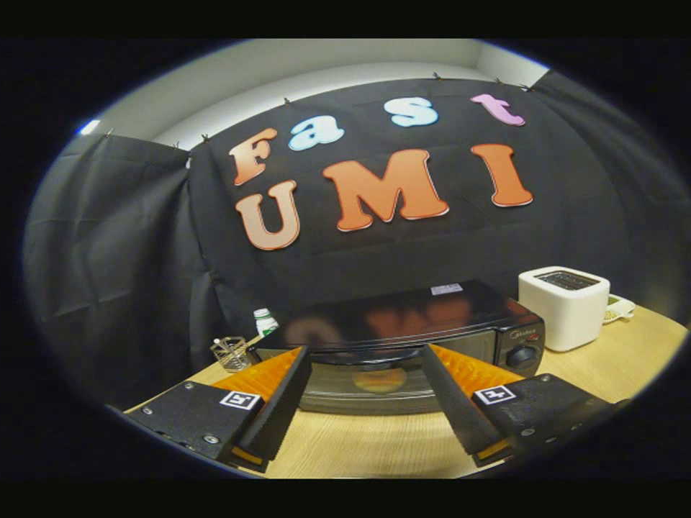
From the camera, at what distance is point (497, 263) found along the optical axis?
0.709 meters

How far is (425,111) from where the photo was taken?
678 mm

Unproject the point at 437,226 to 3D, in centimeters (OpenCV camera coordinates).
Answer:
(31.1, -12.7, 74.9)

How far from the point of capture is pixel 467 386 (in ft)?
0.262

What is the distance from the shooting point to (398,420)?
246 mm

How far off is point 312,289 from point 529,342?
815 millimetres

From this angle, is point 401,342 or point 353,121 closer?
point 401,342

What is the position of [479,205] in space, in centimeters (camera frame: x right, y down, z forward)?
(45.3, -21.7, 69.4)

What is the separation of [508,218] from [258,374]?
2.844 ft

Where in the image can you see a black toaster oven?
(401,316)

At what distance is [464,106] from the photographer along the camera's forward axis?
631 millimetres

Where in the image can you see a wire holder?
[230,352]

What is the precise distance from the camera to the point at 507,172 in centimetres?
64.0

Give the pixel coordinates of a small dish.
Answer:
(619, 309)

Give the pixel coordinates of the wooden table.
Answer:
[379, 446]

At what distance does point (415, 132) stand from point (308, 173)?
435 millimetres

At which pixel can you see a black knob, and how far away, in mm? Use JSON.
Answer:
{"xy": [522, 356], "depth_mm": 168}

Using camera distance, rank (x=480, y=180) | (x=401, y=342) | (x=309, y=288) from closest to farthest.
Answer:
(x=401, y=342) < (x=480, y=180) < (x=309, y=288)

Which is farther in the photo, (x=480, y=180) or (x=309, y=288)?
(x=309, y=288)

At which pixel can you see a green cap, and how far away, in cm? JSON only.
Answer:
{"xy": [265, 321], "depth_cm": 60.7}

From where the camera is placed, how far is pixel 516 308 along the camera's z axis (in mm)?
225

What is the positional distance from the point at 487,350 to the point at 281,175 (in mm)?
937

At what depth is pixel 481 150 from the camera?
65.2cm
